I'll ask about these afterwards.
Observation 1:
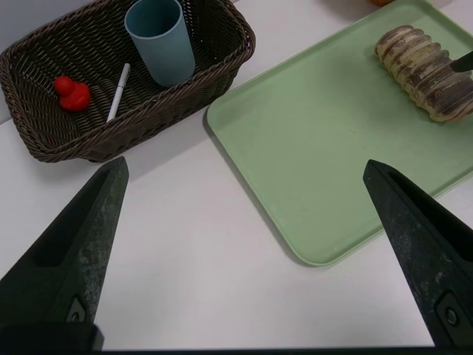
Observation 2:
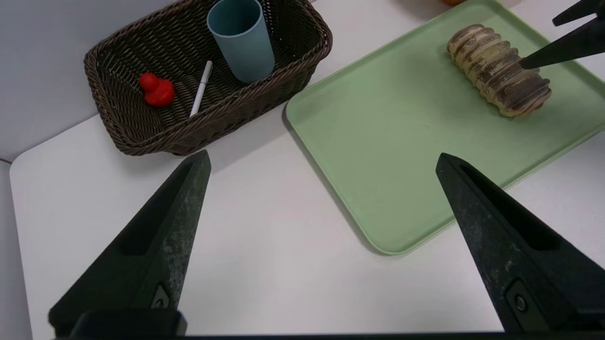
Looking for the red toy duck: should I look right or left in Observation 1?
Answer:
Left
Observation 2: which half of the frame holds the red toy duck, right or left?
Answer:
Left
